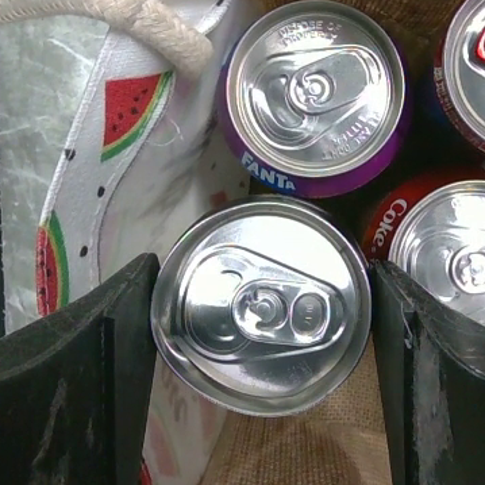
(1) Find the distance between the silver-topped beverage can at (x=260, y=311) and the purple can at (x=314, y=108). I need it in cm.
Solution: 6.5 cm.
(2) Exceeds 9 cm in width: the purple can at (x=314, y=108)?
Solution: No.
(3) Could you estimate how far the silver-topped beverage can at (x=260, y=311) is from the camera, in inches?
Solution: 5.0 in.
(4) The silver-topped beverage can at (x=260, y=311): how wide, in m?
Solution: 0.053 m.
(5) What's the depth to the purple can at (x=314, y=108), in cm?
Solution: 16.1 cm.
